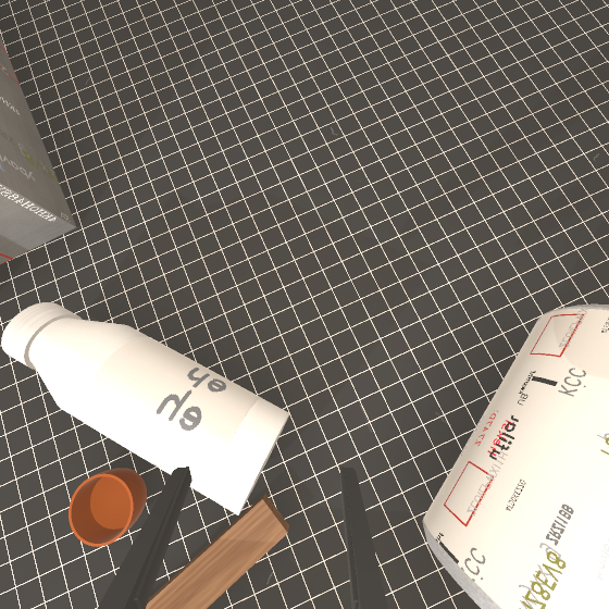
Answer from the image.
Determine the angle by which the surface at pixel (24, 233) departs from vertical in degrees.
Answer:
0
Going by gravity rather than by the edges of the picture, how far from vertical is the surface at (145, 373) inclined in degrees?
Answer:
57
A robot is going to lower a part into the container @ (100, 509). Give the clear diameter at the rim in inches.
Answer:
1.1
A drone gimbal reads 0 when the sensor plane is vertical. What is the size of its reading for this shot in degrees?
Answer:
78
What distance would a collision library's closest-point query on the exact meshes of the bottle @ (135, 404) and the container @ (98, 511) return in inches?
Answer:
0.7
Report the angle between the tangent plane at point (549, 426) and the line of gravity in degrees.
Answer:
33
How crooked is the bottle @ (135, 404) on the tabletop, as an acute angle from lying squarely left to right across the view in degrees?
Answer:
27
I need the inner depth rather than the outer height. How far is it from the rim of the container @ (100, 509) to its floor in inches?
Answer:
0.5
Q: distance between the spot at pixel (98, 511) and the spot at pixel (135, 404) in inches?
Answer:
3.0
